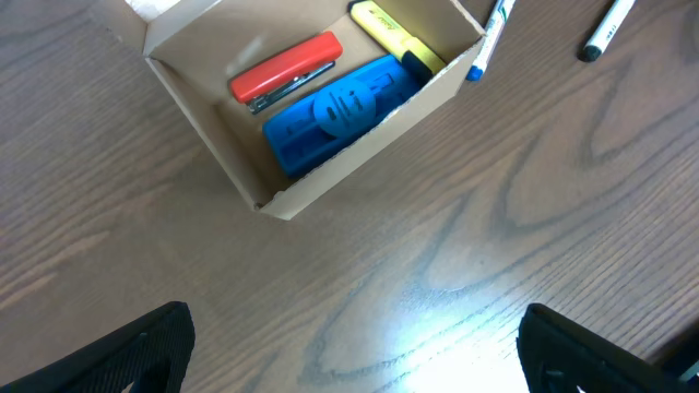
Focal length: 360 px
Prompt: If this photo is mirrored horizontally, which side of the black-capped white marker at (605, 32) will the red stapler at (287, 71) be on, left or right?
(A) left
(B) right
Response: B

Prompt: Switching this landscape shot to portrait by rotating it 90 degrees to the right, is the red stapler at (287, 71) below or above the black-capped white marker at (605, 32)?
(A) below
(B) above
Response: B

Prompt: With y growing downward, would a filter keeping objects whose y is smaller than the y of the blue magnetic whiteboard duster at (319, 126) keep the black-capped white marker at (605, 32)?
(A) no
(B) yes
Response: B

